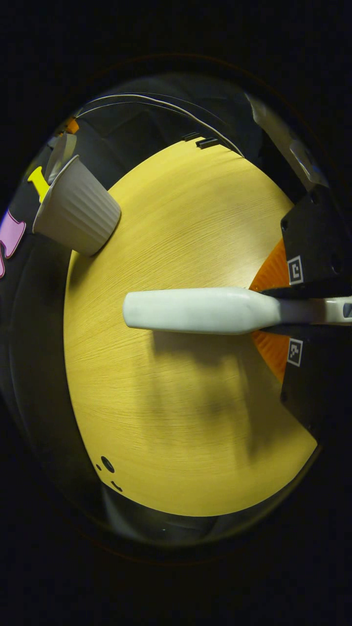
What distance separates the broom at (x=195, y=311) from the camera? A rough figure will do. The depth of the broom at (x=195, y=311) is 11 cm.
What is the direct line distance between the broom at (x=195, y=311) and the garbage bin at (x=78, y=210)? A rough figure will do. The 3D distance between the broom at (x=195, y=311) and the garbage bin at (x=78, y=210) comes to 32 cm.
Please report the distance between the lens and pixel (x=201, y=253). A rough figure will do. Along the camera's viewing axis, pixel (x=201, y=253) is 21 cm out.
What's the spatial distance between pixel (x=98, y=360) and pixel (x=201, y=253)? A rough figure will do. distance from pixel (x=98, y=360) to pixel (x=201, y=253) is roughly 28 cm
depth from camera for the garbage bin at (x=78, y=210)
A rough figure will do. The depth at the garbage bin at (x=78, y=210) is 20 cm.
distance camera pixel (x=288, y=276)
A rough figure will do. Relative to the camera, pixel (x=288, y=276) sits at a depth of 7 cm.
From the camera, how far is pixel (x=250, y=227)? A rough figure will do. The depth at pixel (x=250, y=227) is 19 cm.
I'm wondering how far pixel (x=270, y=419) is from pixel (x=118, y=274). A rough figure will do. Between pixel (x=118, y=274) and pixel (x=270, y=419), the distance is 37 cm.
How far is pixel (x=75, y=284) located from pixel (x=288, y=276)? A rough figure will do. Straight-line distance, pixel (x=75, y=284) to pixel (x=288, y=276): 48 cm.
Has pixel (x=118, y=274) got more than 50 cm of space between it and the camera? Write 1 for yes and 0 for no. 0
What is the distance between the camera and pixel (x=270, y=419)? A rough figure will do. Pixel (x=270, y=419) lies at roughly 13 cm from the camera.
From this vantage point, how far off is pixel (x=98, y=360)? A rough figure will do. The distance from the camera to pixel (x=98, y=360) is 26 cm.
